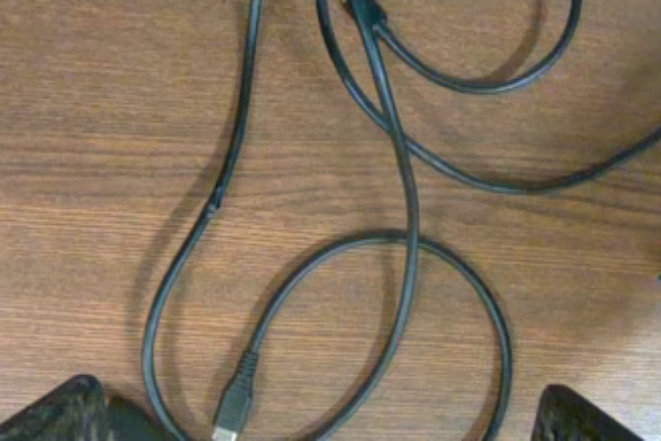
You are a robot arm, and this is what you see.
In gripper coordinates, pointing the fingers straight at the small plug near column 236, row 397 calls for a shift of 2in to the left and 6in down.
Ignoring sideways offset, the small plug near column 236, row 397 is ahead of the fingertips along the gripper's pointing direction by 7in.
